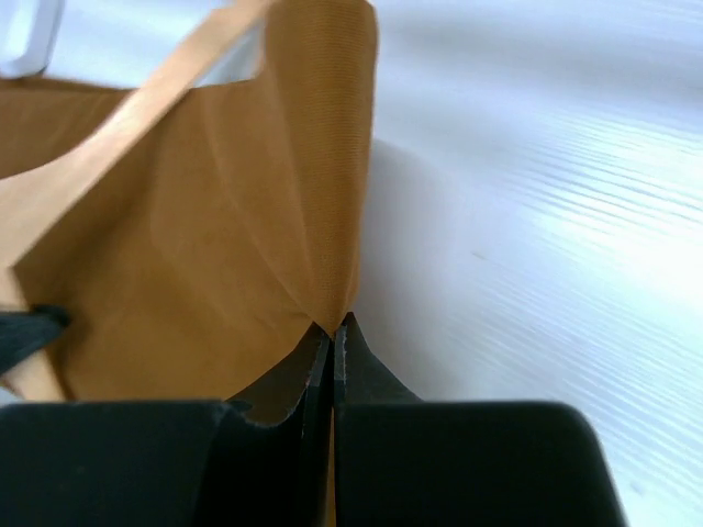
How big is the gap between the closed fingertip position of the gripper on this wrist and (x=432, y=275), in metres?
0.097

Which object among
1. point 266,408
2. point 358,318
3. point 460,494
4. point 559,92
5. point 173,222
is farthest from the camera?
point 173,222

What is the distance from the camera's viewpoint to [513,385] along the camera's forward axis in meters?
0.212

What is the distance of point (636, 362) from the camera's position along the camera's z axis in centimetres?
19.0

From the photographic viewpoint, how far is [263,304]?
10.07 inches

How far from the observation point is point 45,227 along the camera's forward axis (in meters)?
0.300

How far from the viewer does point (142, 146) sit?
0.989ft

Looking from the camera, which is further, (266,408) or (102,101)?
(102,101)

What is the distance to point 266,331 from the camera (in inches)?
10.01

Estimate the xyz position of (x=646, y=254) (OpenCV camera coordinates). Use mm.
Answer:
(129, -6, 190)

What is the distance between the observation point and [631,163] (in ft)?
0.636

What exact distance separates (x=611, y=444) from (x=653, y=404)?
0.083 ft

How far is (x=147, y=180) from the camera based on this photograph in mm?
302

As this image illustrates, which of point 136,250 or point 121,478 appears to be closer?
point 121,478

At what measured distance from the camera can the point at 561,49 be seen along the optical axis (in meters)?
0.209

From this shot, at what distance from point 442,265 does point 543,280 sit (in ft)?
0.164

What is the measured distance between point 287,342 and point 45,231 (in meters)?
0.196

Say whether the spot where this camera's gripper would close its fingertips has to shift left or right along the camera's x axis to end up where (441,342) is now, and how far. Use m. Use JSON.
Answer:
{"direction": "right", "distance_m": 0.051}

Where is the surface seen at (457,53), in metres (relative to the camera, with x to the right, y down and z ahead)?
(0.056, -0.114, 0.231)

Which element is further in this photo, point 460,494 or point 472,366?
point 472,366

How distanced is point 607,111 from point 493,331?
0.380 ft

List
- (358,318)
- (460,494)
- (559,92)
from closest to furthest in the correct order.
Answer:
(460,494) < (559,92) < (358,318)

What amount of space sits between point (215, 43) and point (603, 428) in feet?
1.045

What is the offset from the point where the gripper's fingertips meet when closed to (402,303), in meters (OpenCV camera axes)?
(0.032, 0.001, 0.089)

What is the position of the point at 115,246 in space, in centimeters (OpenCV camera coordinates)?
(-16.7, -1.4, 30.3)

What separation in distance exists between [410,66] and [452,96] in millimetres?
32

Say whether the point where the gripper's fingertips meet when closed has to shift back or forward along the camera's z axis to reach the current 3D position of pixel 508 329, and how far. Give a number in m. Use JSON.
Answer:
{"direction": "forward", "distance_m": 0.065}
